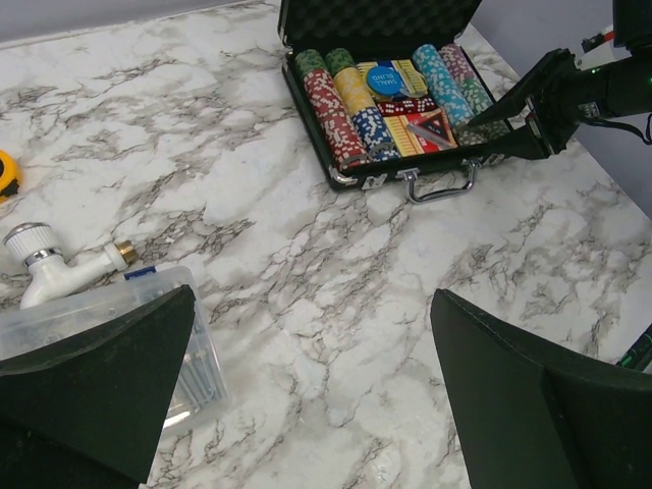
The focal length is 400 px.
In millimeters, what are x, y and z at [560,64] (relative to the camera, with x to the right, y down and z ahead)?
(259, -206, 441)

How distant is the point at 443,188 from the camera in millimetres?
537

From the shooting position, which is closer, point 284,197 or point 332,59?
point 284,197

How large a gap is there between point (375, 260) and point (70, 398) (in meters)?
0.40

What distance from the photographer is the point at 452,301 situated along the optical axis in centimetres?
12.8

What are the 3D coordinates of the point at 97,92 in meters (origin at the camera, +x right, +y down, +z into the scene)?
(-0.274, -0.186, 0.467)

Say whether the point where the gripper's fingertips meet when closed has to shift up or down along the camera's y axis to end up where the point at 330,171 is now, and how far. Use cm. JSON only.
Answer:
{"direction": "up", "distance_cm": 11.0}

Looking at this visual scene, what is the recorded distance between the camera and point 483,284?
0.49 m

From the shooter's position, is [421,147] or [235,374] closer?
[235,374]

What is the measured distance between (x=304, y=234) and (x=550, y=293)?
330mm

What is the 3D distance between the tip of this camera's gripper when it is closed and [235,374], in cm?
26.4

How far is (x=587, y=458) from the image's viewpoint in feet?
0.21

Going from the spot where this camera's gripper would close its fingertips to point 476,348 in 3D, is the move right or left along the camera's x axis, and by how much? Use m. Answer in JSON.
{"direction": "right", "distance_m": 0.046}

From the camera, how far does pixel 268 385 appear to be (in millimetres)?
382

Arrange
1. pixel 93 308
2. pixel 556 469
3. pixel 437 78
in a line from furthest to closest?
pixel 437 78 → pixel 93 308 → pixel 556 469

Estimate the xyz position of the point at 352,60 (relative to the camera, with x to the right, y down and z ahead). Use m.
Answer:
(0.033, -0.255, 0.536)

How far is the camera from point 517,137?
493 mm

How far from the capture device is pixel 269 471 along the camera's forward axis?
353 mm

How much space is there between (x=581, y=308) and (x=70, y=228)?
0.61m

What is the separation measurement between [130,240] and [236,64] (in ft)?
0.94

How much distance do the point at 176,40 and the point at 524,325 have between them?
22.85 inches

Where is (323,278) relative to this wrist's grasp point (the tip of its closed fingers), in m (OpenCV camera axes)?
(0.001, 0.014, 0.293)

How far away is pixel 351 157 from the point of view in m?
0.47

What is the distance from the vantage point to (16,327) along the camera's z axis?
31.2 centimetres

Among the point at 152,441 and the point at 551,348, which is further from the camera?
the point at 152,441

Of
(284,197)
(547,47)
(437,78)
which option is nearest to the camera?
(284,197)
